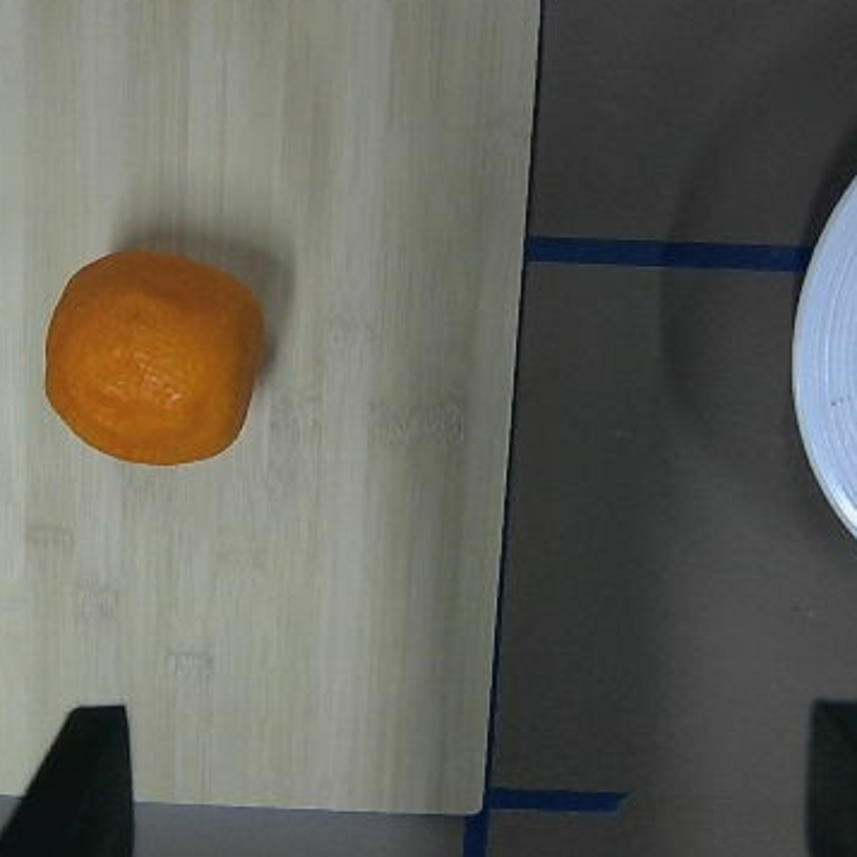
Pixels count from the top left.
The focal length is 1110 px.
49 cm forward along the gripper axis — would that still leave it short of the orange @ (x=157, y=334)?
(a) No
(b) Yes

(a)

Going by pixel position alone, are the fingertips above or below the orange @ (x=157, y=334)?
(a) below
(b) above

(a)

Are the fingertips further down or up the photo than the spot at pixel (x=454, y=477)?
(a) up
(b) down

(b)

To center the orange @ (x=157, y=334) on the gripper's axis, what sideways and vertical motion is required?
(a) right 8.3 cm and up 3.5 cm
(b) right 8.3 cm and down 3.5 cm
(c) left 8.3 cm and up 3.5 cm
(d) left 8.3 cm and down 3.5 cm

(c)

